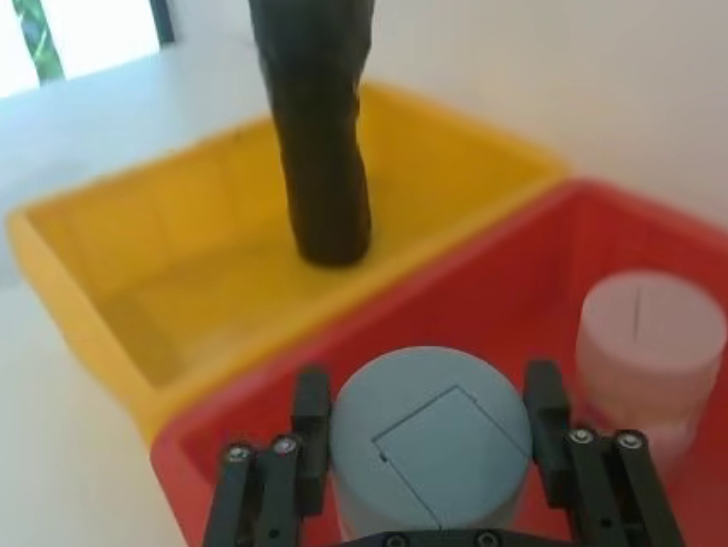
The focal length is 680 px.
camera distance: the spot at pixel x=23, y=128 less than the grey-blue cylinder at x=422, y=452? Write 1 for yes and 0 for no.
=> 0
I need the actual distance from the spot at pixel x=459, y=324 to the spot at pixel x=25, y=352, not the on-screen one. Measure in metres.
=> 0.228 m
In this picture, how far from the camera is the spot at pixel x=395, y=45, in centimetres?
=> 51.6 cm
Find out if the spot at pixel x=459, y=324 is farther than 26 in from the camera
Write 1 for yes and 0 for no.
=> 0
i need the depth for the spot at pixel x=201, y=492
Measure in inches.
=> 8.6 in
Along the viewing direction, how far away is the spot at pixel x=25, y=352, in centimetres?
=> 36.7 cm
